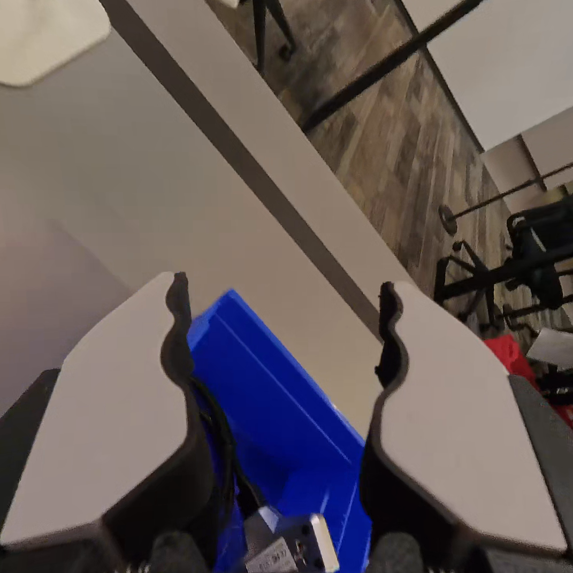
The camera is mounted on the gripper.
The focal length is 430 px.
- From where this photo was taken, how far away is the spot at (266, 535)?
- 308 millimeters
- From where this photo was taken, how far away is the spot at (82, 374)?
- 86 millimeters
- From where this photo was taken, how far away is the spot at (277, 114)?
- 620 millimeters
